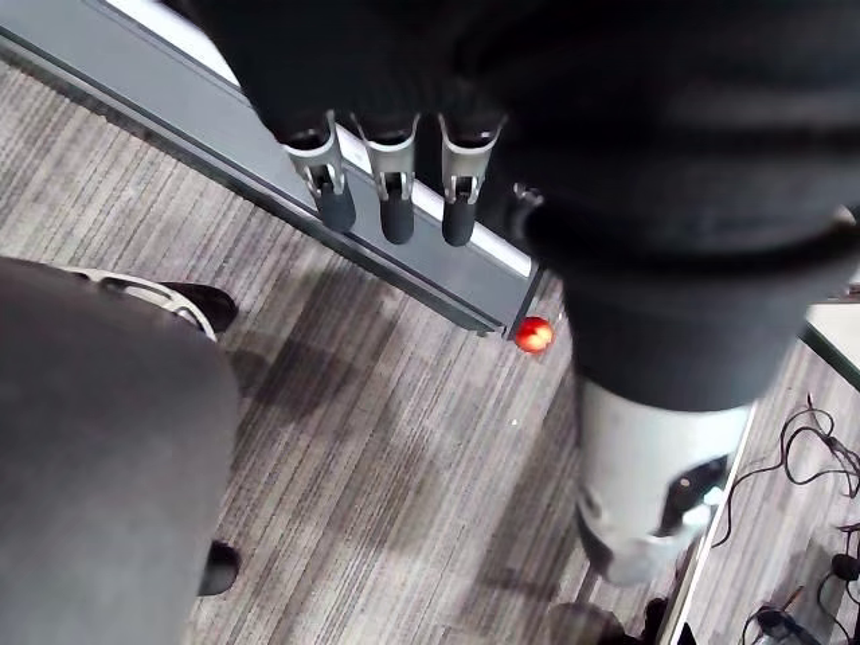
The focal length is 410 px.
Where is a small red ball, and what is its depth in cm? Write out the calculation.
Location: (534, 335)
Endpoints: (525, 353), (543, 317)
Size in the image = √((543 - 525)² + (353 - 317)²) = 40 px
True size ≈ 6.3 cm
Depth = focal length · true size / size in the image = 410 · 6.3 / 40 = 64.6 cm
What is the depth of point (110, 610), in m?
0.096
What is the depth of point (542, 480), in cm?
69.3
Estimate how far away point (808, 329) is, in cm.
88.5
